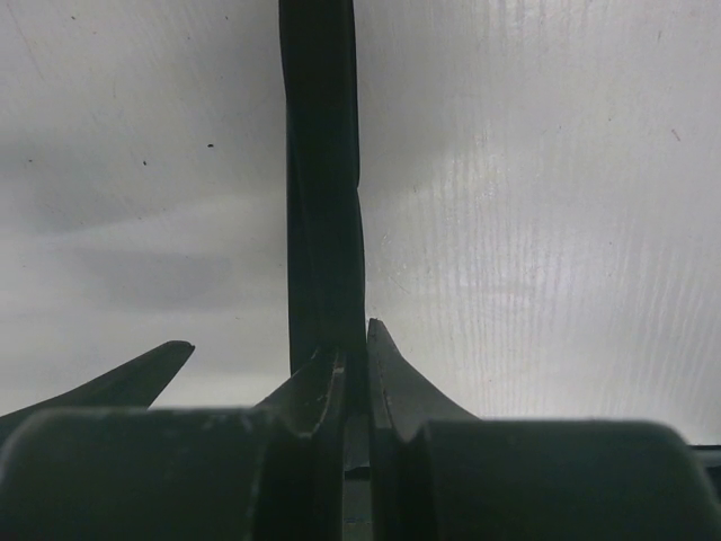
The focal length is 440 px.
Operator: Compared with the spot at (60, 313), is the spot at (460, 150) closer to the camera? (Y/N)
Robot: Y.
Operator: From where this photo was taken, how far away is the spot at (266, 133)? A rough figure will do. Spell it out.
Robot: Seven inches.
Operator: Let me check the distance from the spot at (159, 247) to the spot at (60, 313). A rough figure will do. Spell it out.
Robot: Four inches.
